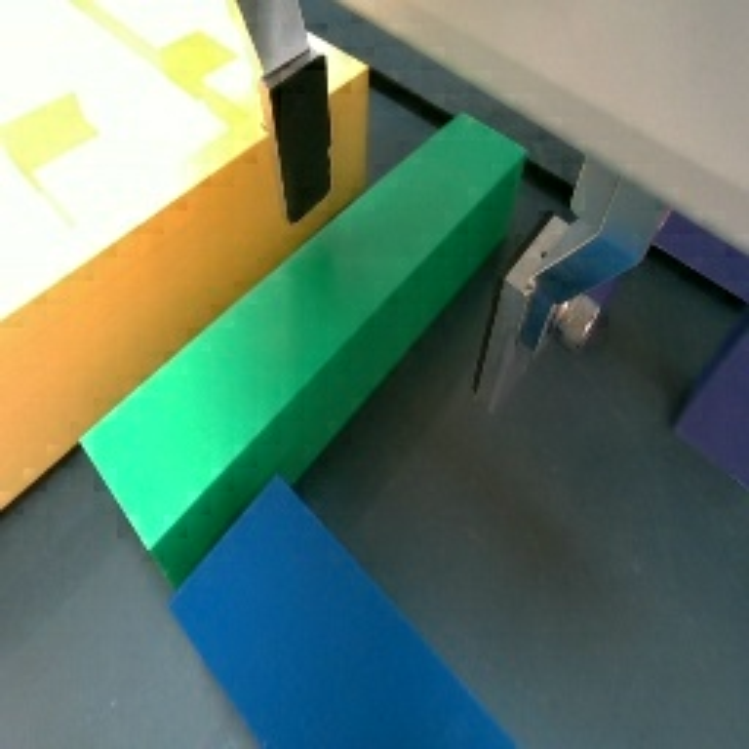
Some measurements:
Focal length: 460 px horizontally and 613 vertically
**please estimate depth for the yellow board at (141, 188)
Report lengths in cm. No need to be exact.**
16

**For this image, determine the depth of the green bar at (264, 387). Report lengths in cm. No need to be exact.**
14

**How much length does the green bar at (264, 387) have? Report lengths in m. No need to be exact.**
0.19

